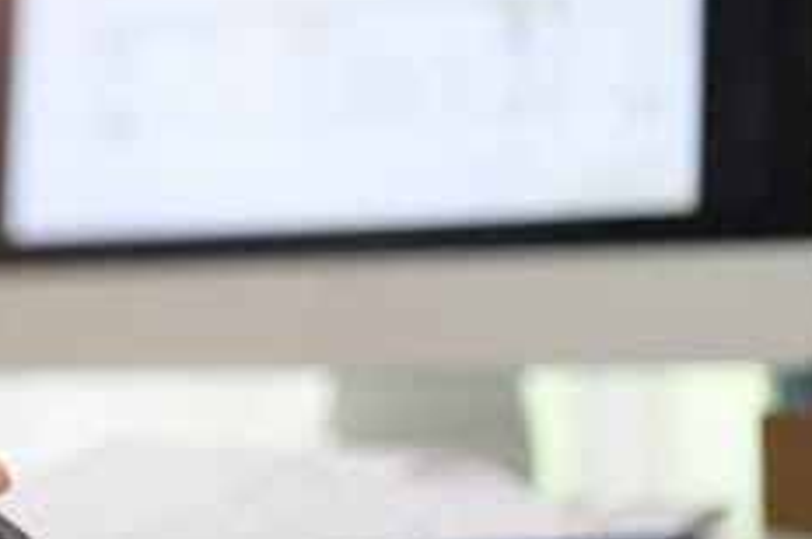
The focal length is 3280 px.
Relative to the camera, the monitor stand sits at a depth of 1.6 m.
